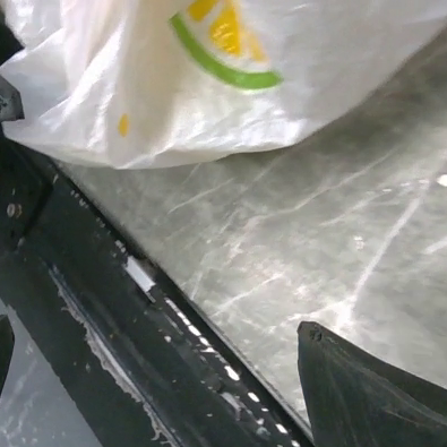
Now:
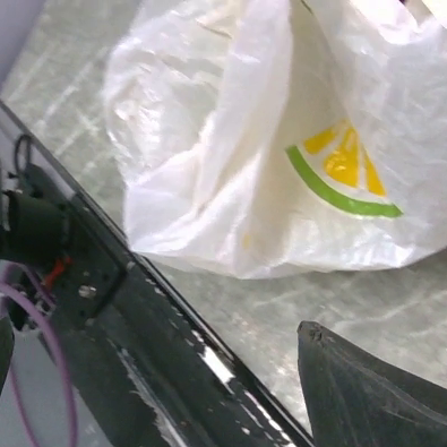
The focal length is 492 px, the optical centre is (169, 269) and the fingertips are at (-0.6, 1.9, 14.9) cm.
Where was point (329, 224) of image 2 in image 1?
[215, 102]
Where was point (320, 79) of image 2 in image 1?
out of view
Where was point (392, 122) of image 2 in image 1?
out of view
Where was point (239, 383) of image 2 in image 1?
[160, 290]
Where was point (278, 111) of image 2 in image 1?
out of view
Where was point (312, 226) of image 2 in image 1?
[197, 106]
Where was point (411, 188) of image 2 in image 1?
[284, 45]
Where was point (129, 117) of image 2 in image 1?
out of view
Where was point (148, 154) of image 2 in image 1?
[21, 31]
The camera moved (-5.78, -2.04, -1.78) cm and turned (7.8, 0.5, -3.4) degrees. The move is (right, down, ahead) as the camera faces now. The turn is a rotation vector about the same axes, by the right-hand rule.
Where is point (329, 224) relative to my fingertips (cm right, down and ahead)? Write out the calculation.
Match in image 1: (215, 102)
Lens distortion: small
Without the rotation = (215, 102) rotated by (-7.8, -0.5, 3.4) degrees = (217, 177)
Shift in x = 217 - 329 = -112 px
Pixels from centre = 217 - 169 = 48 px
Depth = (focal length * move right - pixels from centre * move ahead) / shift = (492 * (-5.78) - 48 * (-1.78)) / (-112) = (-2843.76 - (-85.44)) / (-112) = -2758.32 / (-112) = 24.6 cm
Right of the camera = (x - centre x) * depth / focal length = (329 - 169) * 24.6 / 492 = 8.0 cm
Down from the camera = (y - centre y) * depth / focal length = (224 - 269) * 24.6 / 492 = -2.2 cm
From the fingertips = (right, down, depth) - fingertips = (8.0, -2.2, 24.6) - (-0.6, 1.9, 14.9) = (8.6, -4.1, 9.7) cm
Between the fingers? no
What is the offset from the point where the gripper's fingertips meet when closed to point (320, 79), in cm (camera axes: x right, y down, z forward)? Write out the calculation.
Match in image 1: out of view, so can't triangulate
Estimated depth: about 23.4 cm
Right of the camera = (x - centre x) * depth / focal length = (320 - 169) * 23.4 / 492 = 7.2 cm
Down from the camera = (y - centre y) * depth / focal length = (79 - 269) * 23.4 / 492 = -9.0 cm
From the fingertips = (right, down, depth) - fingertips = (7.2, -9.0, 23.4) - (-0.6, 1.9, 14.9) = (7.8, -10.9, 8.5) cm
Between the fingers? no
